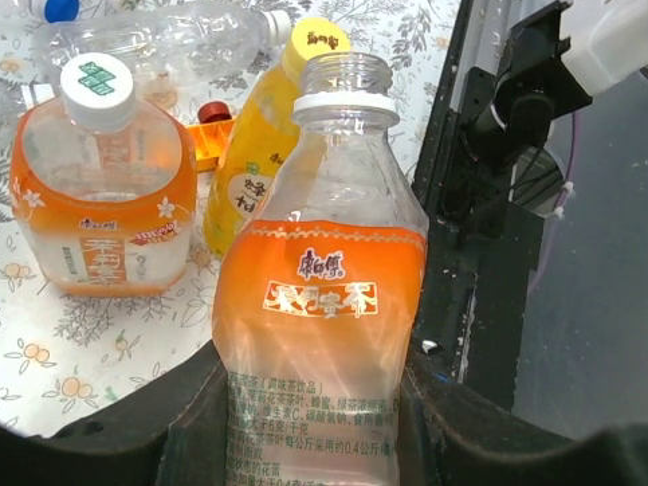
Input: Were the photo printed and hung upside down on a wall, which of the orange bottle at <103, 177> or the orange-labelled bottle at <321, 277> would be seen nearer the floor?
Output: the orange bottle
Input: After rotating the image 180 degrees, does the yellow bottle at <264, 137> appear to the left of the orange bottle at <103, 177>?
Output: yes
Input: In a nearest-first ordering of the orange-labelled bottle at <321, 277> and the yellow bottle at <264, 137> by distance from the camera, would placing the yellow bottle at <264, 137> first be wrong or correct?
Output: wrong
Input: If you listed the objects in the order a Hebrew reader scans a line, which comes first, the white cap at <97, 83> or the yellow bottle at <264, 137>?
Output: the yellow bottle
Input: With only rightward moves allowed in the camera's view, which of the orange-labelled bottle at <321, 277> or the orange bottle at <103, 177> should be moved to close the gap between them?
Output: the orange bottle
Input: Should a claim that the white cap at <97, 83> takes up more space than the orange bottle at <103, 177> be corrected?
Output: yes
